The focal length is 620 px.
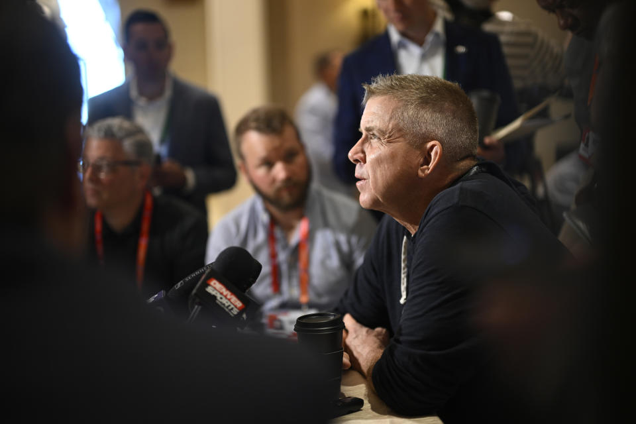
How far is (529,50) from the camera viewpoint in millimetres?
2166

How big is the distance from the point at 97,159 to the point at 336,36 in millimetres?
4506

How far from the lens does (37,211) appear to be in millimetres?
776

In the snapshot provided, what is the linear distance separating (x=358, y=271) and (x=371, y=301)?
117 mm

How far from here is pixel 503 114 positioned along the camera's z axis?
227 cm

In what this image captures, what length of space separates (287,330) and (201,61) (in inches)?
222

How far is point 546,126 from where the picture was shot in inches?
81.7

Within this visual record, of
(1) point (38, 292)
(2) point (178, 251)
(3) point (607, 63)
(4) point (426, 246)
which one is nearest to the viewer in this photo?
(1) point (38, 292)

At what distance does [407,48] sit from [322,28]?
14.6 feet

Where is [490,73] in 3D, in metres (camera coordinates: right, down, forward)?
(0.63, -0.51, 2.28)

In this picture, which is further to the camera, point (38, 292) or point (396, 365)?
point (396, 365)

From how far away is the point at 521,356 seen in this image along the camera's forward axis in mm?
1308

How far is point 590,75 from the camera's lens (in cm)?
159

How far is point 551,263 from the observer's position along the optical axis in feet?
4.43

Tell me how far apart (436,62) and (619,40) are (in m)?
1.57

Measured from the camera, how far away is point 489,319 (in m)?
1.28

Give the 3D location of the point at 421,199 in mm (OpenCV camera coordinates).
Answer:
(251, -32, 1520)

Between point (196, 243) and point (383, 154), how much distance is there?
143 centimetres

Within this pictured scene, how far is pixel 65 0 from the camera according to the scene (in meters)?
4.07

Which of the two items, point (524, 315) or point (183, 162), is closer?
point (524, 315)

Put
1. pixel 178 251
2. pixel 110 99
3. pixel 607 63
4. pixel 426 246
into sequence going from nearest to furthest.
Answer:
pixel 607 63
pixel 426 246
pixel 178 251
pixel 110 99

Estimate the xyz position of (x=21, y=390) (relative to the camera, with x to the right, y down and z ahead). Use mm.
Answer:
(-338, 204, 711)

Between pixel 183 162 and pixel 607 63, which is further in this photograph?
pixel 183 162
